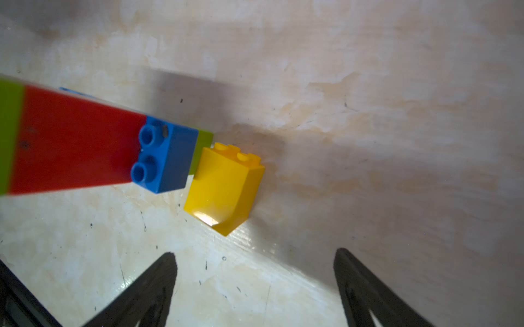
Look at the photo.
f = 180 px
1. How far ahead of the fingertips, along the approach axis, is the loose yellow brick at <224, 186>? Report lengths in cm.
2.3 centimeters
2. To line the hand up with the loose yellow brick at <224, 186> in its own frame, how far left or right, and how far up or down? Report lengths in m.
left by 0.018 meters, then up by 0.028 meters
